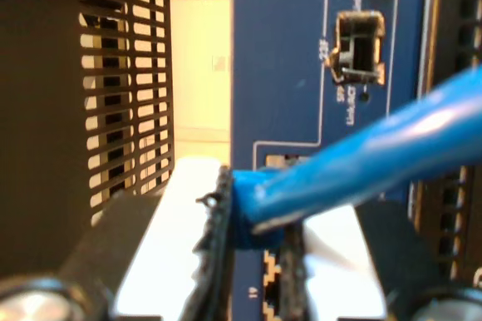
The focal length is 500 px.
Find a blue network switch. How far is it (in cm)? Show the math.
Position in the image: (291, 110)
Opposite edges: (233, 74), (417, 74)
Apparent size = 417 − 233 = 184 px
Actual size ≈ 4.2 cm
Distance from the camera = focal length × actual size / apparent size = 500 × 4.2 / 184 = 11.4 cm
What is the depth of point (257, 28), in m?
0.12
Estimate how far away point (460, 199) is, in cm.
11.0
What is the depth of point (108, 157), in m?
0.38
